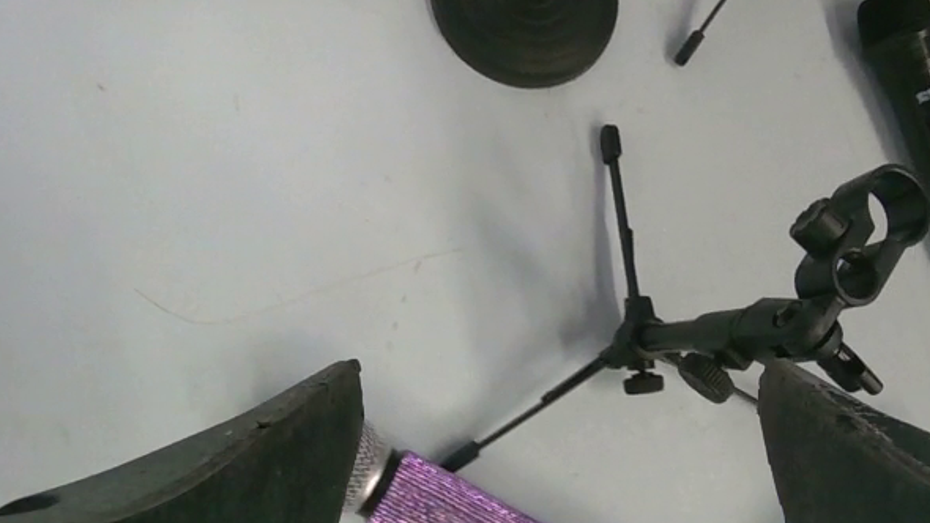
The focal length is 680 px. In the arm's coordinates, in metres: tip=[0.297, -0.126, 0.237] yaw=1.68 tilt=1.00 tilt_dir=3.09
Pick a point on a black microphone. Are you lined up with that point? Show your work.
Black microphone: at (899, 19)
Spot straight below the gripper: (464, 368)
Error right in the picture ≈ 0.260 m
Error up in the picture ≈ 0.211 m
Picture right, in the arm's axes = (cos(yaw), sin(yaw)) = (cos(1.68), sin(1.68)) = (-0.109, 0.994)
Picture up, in the arm's axes = (-sin(yaw), cos(yaw)) = (-0.994, -0.109)
Move = error right × picture right + error up × picture up = 0.260 × (-0.109, 0.994) + 0.211 × (-0.994, -0.109) = (-0.238, 0.235) m
New position = tip + move = (0.297, -0.126) + (-0.238, 0.235) = (0.059, 0.109) m
Distance to move = √((-0.238)² + 0.235²) = 0.334 m
Lined up (within 0.02 m)? 0.334 ≥ 0.02, so no
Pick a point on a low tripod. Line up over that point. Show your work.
Low tripod: at (782, 328)
Spot straight below the gripper: (464, 368)
Error right in the picture ≈ 0.084 m
Error up in the picture ≈ 0.013 m
Picture right, in the arm's axes = (cos(yaw), sin(yaw)) = (cos(1.68), sin(1.68)) = (-0.109, 0.994)
Picture up, in the arm's axes = (-sin(yaw), cos(yaw)) = (-0.994, -0.109)
Move = error right × picture right + error up × picture up = 0.084 × (-0.109, 0.994) + 0.013 × (-0.994, -0.109) = (-0.022, 0.082) m
New position = tip + move = (0.297, -0.126) + (-0.022, 0.082) = (0.275, -0.044) m
Distance to move = √((-0.022)² + 0.082²) = 0.085 m
Lined up already (within 0.02 m)? 0.085 ≥ 0.02, so no
